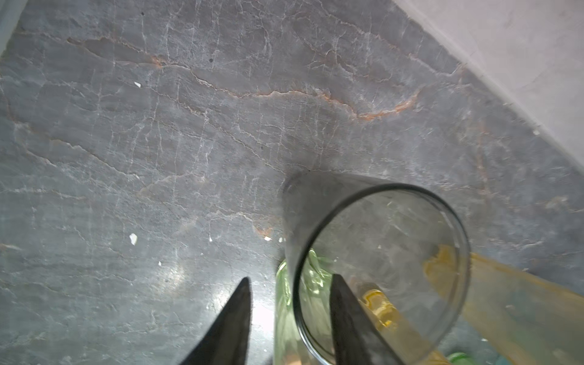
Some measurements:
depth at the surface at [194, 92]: 193 millimeters.
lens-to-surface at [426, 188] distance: 246 millimeters.
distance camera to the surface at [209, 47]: 191 millimeters.
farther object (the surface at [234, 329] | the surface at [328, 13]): The surface at [328, 13].
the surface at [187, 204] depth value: 203 millimeters.
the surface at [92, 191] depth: 189 millimeters.
